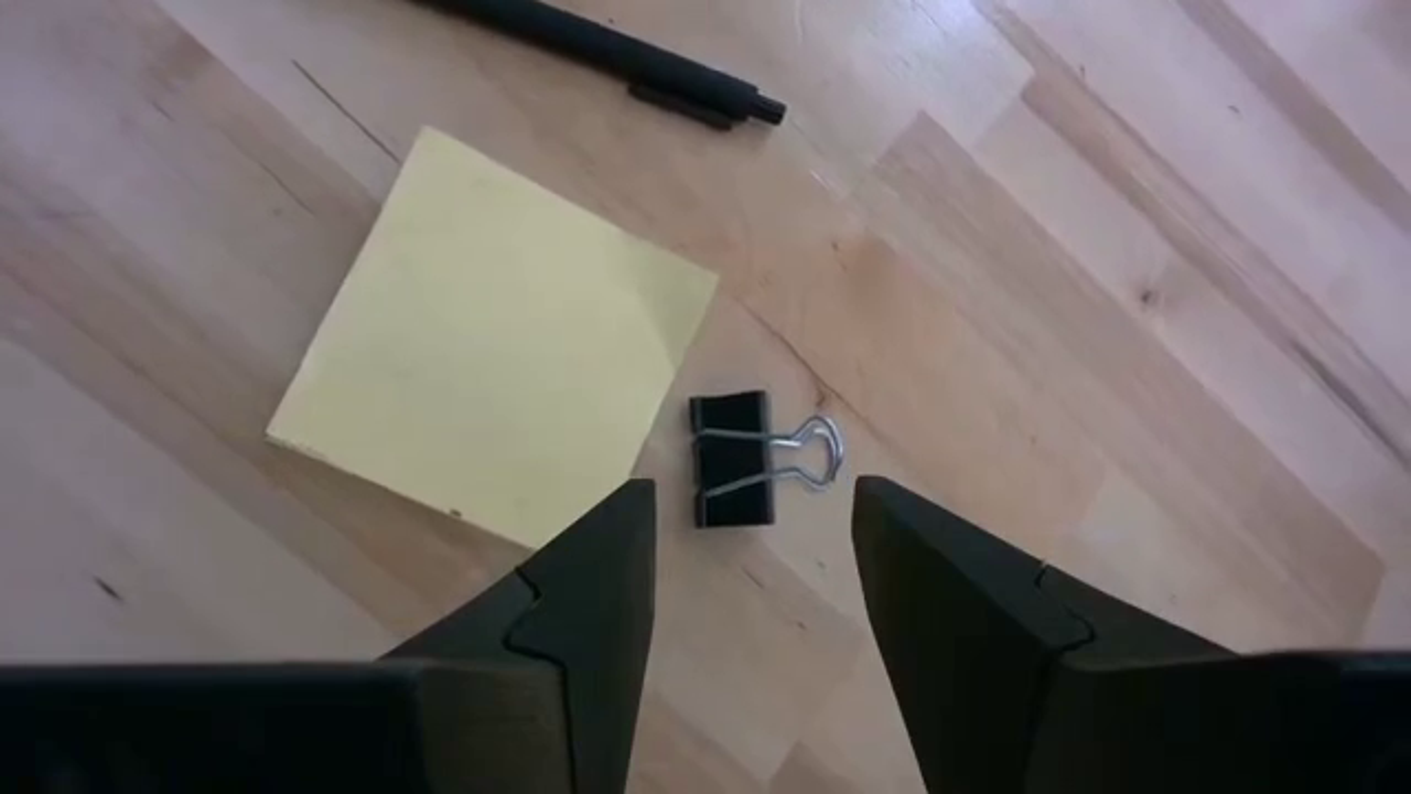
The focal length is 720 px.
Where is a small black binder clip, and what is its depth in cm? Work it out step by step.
Location: (737, 442)
Edge pixels: (765, 393), (771, 523)
Apparent size = sqrt((771 - 765)**2 + (523 - 393)**2) = 130 px
True size ~ 3.2 cm
Distance = focal length * true size / apparent size = 720 * 3.2 / 130 = 17.7 cm
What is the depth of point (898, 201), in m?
0.211
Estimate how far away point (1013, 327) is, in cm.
21.4
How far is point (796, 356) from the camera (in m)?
0.195
